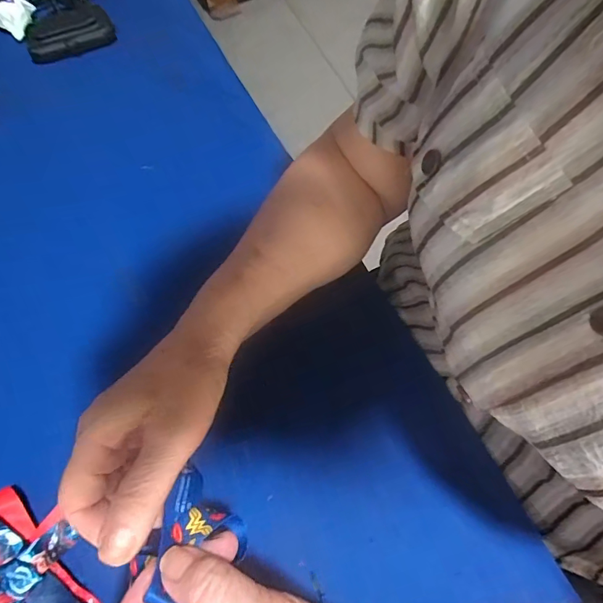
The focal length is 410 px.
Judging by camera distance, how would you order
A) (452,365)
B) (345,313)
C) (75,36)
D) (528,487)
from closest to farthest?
(452,365), (528,487), (345,313), (75,36)

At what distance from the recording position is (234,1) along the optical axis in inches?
79.03

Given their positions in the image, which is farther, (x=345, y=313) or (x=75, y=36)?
(x=75, y=36)

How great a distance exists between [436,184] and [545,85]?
58 millimetres

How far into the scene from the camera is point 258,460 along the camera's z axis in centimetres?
30.9

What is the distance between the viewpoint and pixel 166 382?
22.2 cm

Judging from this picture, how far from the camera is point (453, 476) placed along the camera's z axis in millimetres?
308

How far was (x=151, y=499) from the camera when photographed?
7.89 inches

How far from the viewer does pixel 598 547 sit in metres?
0.289

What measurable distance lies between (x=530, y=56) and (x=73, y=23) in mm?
589

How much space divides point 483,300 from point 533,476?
6.61 inches

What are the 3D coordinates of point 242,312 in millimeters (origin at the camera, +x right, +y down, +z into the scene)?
(-39, 8, 267)

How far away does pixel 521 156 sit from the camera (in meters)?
0.181

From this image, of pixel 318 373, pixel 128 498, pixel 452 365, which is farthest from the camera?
pixel 318 373

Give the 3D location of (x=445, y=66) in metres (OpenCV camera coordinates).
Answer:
(0.074, -0.121, 0.217)

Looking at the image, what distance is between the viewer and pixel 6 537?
26.0 centimetres

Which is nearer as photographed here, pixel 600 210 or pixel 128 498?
pixel 600 210

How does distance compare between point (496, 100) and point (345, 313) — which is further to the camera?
point (345, 313)

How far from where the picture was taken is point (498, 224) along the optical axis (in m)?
0.192

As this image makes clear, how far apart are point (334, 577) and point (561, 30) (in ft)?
1.040

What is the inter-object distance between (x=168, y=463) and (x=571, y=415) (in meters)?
0.187

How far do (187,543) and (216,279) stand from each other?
15.7 cm

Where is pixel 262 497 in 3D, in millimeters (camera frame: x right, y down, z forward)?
(-29, 142, 295)
